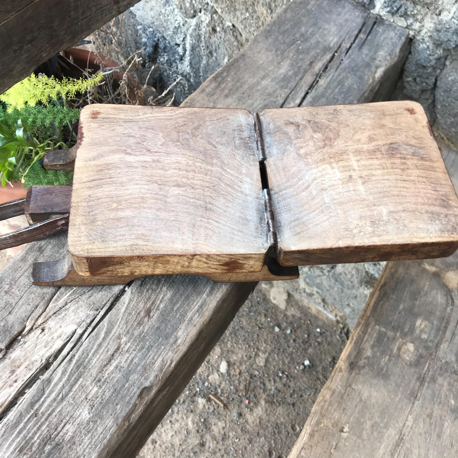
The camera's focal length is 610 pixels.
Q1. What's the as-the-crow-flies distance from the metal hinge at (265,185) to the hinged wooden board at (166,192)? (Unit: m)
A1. 0.106 metres

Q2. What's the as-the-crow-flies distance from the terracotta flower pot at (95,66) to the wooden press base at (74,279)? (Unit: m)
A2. 0.566 metres

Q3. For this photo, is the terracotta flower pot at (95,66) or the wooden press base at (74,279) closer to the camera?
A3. the wooden press base

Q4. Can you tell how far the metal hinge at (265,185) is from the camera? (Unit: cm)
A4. 60.6 centimetres

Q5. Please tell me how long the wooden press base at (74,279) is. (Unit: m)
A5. 0.256 metres

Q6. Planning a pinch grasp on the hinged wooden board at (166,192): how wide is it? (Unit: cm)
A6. 17.4 centimetres

